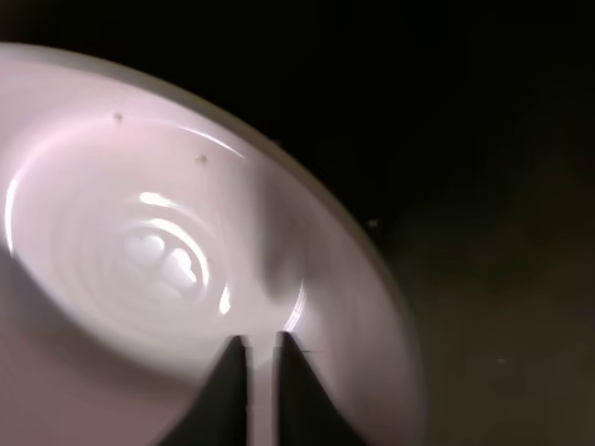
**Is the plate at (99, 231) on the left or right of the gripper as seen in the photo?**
Left for the plate at (99, 231).

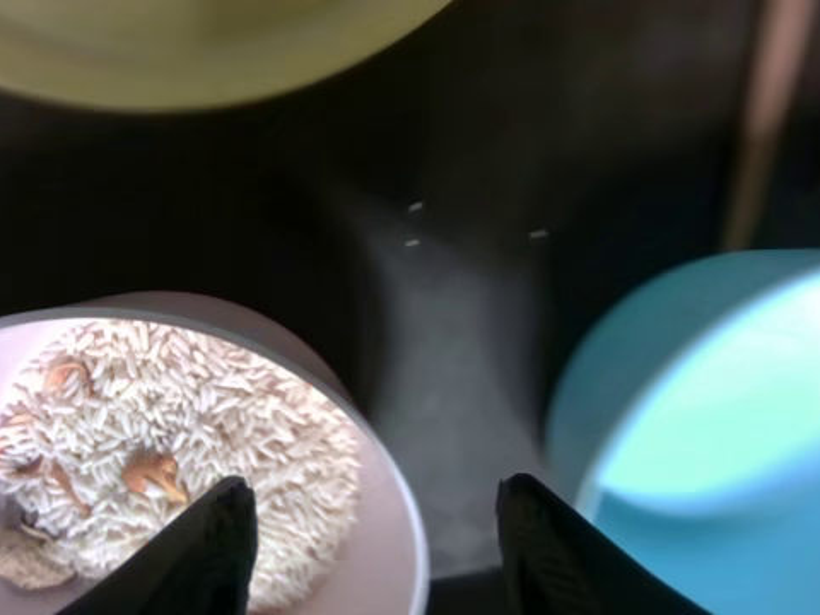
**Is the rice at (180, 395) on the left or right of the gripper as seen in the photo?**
Left for the rice at (180, 395).

